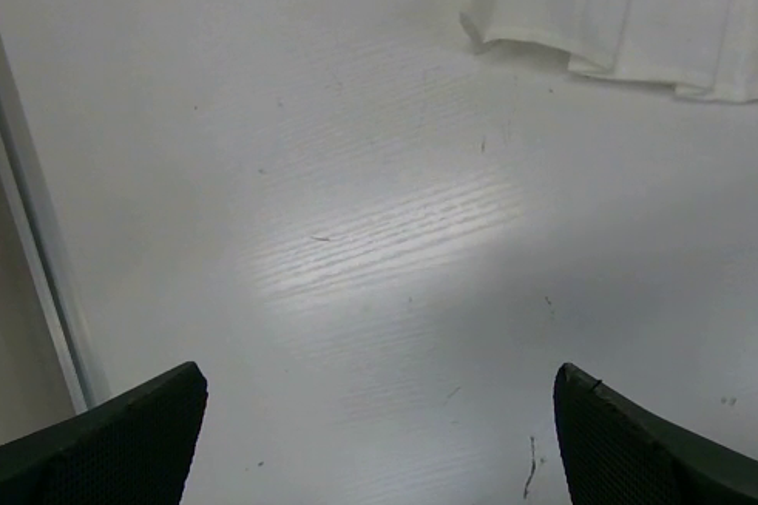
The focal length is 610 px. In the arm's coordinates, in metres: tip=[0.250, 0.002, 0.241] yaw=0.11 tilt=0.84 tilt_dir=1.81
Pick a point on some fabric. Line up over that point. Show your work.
Fabric: pixel (737, 14)
Spot straight below the gripper: (445, 309)
Offset right in the image ≈ 0.164 m
Offset up in the image ≈ 0.170 m
Image right, in the arm's axes = (cos(yaw), sin(yaw)) = (cos(0.11), sin(0.11)) = (0.994, 0.110)
Image up, in the arm's axes = (-sin(yaw), cos(yaw)) = (-0.110, 0.994)
Move = offset right × image right + offset up × image up = 0.164 × (0.994, 0.110) + 0.170 × (-0.110, 0.994) = (0.144, 0.187) m
New position = tip + move = (0.250, 0.002) + (0.144, 0.187) = (0.394, 0.189) m
Length of the move = √(0.144² + 0.187²) = 0.236 m
Lined up before the move (within 0.02 m)? 0.236 ≥ 0.02, so no
